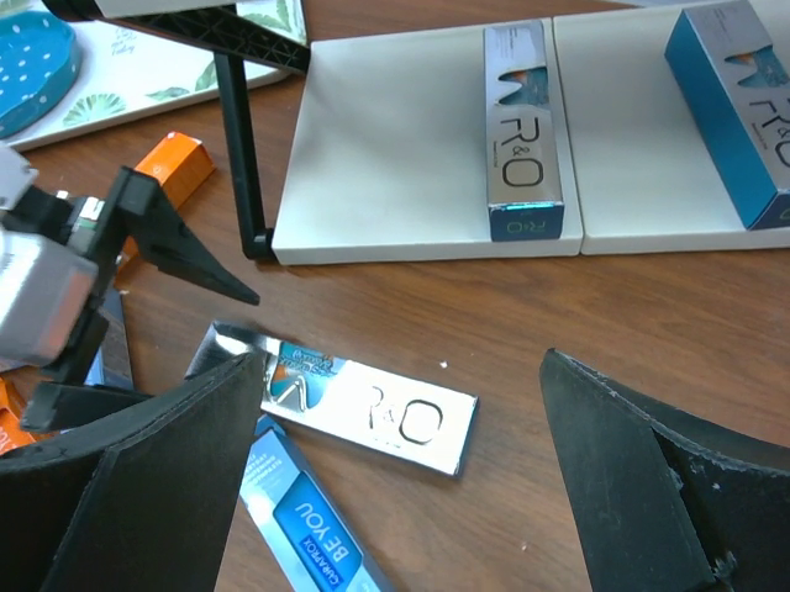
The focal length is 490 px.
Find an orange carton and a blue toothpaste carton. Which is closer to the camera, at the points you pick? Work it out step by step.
Orange carton: at (179, 163), depth ~ 41.4 cm
Blue toothpaste carton: at (322, 558), depth ~ 26.6 cm
Compare the depths: 26.6 < 41.4
Closer to the camera: blue toothpaste carton
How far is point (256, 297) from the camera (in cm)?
32.7
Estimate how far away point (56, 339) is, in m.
0.176
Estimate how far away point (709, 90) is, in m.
0.346
